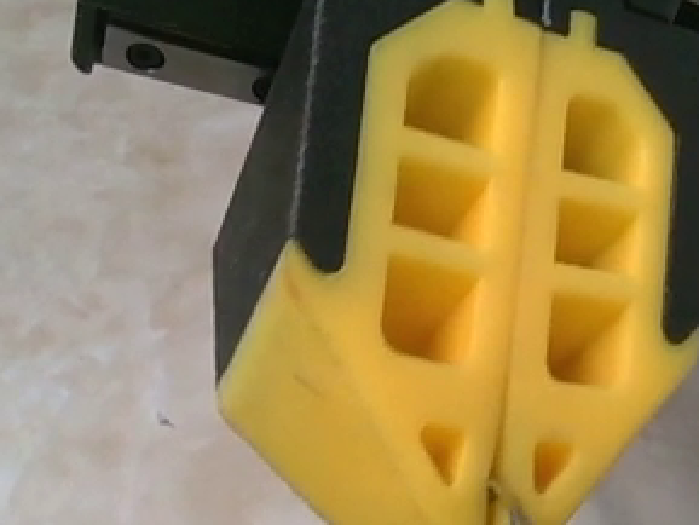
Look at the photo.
Q1. How much distance separates the camera from pixel (56, 199), in millimeters?
A1. 443mm

Q2. How far from pixel (107, 39) is pixel (572, 322), in millimeters?
A2. 87mm

Q3. Give me the direct distance from pixel (526, 20) to pixel (37, 105). I need it in millimeters.
A3. 430mm

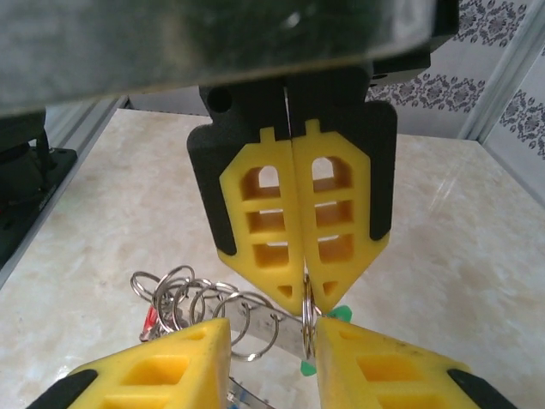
Q4. How much distance separates the camera from pixel (357, 351), in millimeters?
A4. 71mm

Q5. How far from pixel (466, 185) is pixel (357, 351), in millimeters?
A5. 574mm

Q6. Give me the direct distance from pixel (330, 109) to pixel (245, 92). I need it in millimeters.
A6. 21mm

